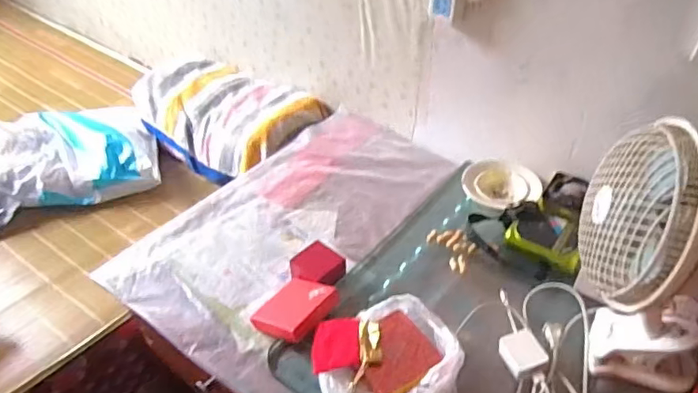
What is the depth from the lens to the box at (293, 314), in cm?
75.1
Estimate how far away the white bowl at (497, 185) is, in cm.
96.8
